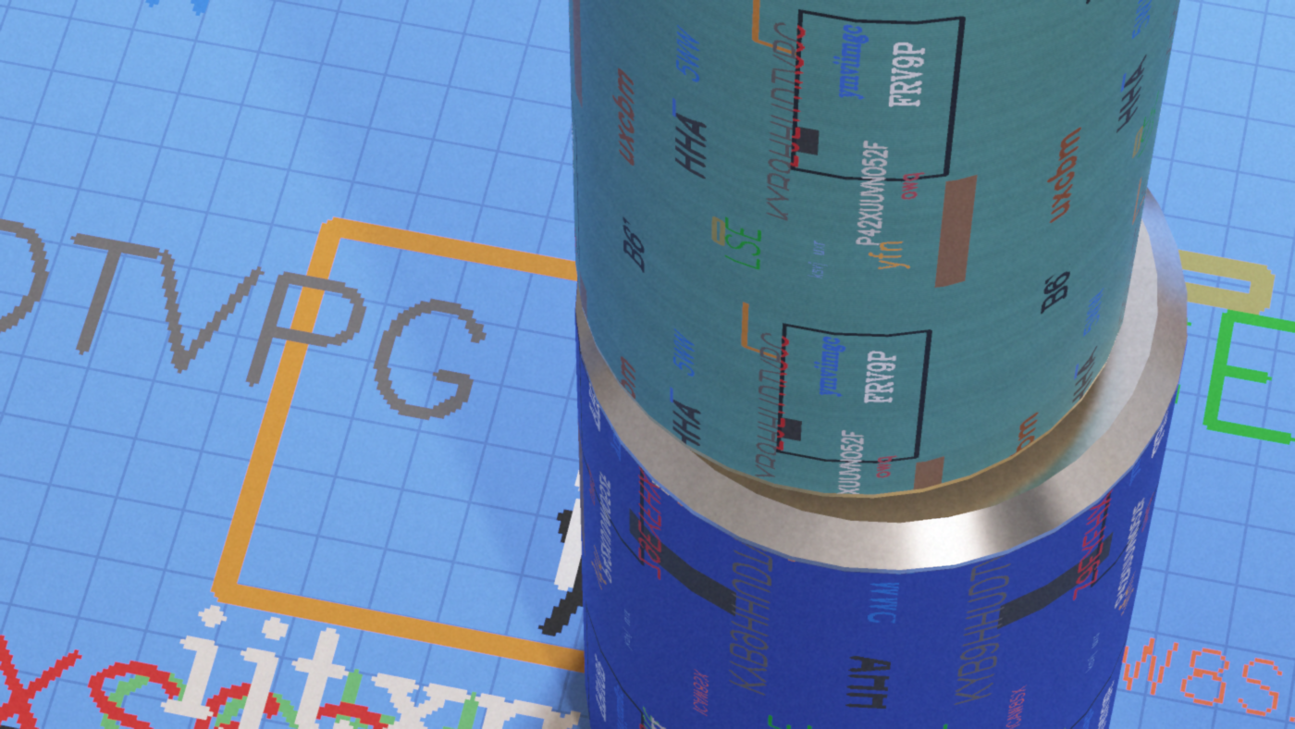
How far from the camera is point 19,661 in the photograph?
624mm

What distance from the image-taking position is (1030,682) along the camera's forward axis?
1.798ft

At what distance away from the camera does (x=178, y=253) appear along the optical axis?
0.659 metres

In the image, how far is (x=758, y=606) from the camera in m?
0.526

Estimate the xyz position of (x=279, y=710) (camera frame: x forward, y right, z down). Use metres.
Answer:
(0.620, -0.052, 0.049)

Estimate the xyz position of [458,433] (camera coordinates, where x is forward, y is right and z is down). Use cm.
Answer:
(64.3, -2.8, 1.0)

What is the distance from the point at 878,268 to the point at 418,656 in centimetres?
17.8

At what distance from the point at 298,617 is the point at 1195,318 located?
14.1 cm

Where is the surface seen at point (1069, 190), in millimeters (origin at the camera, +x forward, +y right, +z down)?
(464, 45, -18)

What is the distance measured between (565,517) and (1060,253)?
174 millimetres

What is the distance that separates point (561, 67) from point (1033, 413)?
0.190m

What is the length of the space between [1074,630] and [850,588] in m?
0.041

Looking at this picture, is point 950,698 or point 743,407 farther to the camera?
point 950,698

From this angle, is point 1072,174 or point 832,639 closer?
point 1072,174

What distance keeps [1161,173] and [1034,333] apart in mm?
185

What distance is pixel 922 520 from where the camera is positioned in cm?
51.0

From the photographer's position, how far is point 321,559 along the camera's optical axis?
2.074 feet

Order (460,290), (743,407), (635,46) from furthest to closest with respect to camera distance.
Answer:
(460,290), (743,407), (635,46)

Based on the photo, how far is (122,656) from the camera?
24.57 inches

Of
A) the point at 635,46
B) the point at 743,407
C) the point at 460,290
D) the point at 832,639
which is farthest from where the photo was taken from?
the point at 460,290

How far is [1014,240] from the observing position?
46.5cm

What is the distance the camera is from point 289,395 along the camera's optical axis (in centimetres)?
64.6

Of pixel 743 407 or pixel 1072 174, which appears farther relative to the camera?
pixel 743 407
